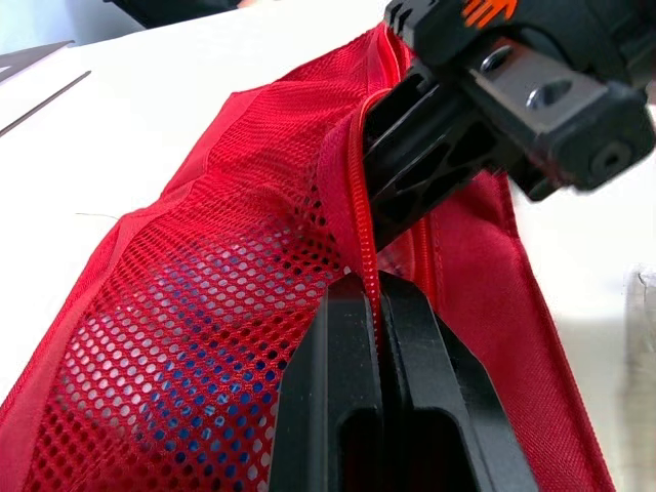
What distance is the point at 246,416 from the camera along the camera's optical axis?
9.2 cm

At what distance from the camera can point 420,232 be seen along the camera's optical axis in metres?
0.124

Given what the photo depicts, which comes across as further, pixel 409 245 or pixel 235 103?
pixel 235 103

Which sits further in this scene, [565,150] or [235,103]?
[235,103]

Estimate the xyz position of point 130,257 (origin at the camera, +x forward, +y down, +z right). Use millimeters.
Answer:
(156, 4, -77)

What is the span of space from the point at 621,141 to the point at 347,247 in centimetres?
5.7

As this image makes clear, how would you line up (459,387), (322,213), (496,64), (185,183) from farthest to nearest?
(185,183)
(322,213)
(496,64)
(459,387)

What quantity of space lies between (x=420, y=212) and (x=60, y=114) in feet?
1.404

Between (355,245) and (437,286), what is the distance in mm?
40

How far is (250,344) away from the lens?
104 mm

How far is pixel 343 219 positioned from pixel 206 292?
51 millimetres

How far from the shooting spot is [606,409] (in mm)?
101

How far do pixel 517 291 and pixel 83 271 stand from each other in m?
0.183

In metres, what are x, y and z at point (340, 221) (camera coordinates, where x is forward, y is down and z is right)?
(0.101, -0.006, 0.003)

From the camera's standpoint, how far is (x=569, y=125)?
0.067 m

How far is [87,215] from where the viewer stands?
0.236 meters

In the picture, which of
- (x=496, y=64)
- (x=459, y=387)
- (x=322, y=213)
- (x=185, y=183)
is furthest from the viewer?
(x=185, y=183)

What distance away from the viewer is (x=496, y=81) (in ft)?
0.270

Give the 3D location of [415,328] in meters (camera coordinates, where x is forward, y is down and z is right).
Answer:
(0.067, 0.014, 0.014)

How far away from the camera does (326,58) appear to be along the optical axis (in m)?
0.232

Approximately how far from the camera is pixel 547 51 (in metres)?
0.083

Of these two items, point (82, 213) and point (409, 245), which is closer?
point (409, 245)
